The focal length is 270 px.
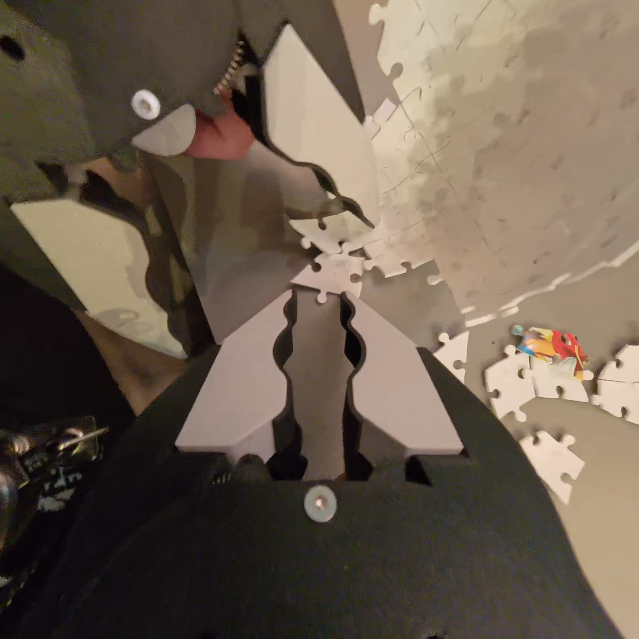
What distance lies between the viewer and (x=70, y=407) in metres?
0.120

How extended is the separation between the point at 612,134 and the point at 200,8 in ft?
0.393

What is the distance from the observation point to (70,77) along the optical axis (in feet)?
0.199

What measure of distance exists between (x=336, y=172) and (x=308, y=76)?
0.105 ft

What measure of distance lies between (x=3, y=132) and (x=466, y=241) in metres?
0.167

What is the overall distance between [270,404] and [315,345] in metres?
0.081

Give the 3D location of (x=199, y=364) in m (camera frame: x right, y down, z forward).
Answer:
(-0.038, 0.015, 0.086)

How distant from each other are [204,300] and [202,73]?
0.104 metres

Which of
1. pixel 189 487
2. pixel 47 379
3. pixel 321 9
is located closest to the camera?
pixel 189 487

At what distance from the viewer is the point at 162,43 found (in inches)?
2.51

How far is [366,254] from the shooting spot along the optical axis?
0.511 feet

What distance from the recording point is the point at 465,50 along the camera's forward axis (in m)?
0.102

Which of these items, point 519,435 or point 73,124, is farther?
point 519,435

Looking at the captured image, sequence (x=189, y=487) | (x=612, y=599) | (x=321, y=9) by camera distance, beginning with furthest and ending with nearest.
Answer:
1. (x=612, y=599)
2. (x=321, y=9)
3. (x=189, y=487)

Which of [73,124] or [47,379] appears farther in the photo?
[47,379]

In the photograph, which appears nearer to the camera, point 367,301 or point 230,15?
point 230,15

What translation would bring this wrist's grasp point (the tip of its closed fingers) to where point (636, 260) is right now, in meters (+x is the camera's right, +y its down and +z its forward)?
(0.187, -0.020, 0.006)

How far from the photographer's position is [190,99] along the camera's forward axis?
0.073 meters

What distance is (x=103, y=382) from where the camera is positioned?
0.466 feet

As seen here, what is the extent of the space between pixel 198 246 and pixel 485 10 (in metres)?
0.156

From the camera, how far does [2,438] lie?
68mm

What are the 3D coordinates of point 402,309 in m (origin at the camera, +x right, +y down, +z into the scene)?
(0.048, -0.006, 0.155)

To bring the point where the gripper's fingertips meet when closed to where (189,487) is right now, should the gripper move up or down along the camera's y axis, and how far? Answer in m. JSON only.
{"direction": "down", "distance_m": 0.049}

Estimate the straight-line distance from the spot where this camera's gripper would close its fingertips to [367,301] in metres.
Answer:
0.028

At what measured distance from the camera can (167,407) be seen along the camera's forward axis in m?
0.072

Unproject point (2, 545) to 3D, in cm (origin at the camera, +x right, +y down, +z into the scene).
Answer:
(-7.2, 5.1, 6.1)

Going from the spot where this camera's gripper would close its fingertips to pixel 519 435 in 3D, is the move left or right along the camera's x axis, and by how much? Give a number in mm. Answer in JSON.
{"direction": "right", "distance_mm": 112}
